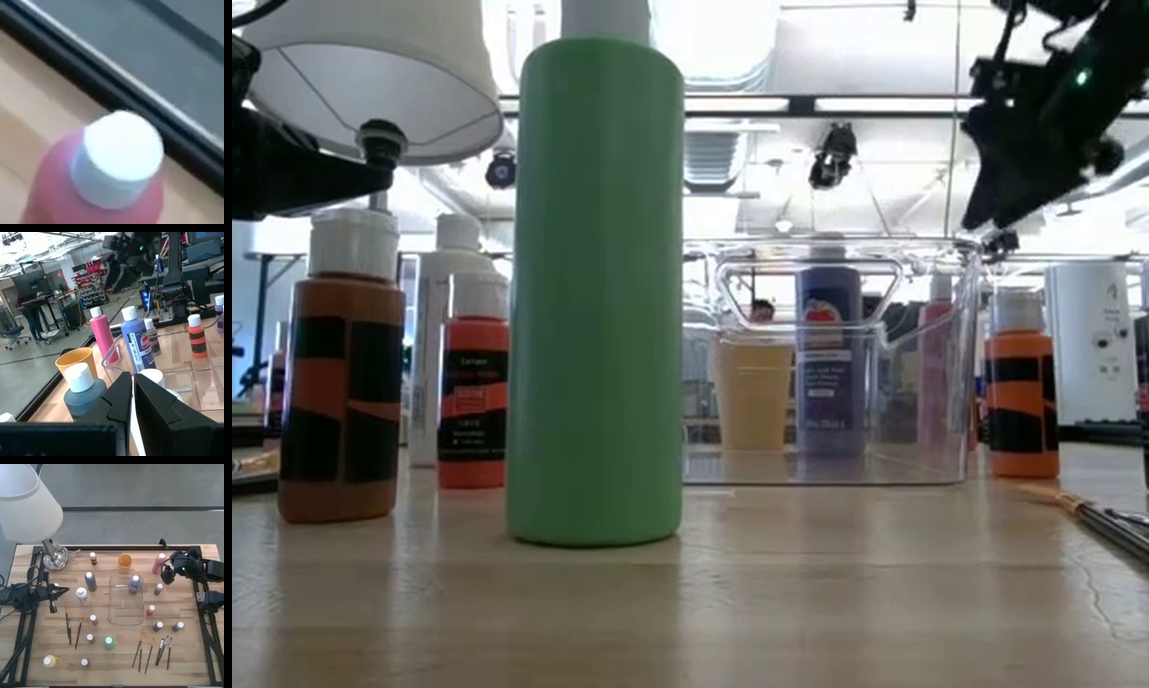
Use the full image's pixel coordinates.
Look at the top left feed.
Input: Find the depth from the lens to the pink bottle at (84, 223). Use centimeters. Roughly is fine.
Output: 17 centimeters
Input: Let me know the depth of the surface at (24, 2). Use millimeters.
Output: 396 millimeters
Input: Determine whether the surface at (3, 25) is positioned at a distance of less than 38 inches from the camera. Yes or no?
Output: yes
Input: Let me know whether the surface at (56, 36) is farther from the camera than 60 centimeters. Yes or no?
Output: no
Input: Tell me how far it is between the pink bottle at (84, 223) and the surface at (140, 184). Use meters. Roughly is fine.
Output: 0.03 meters
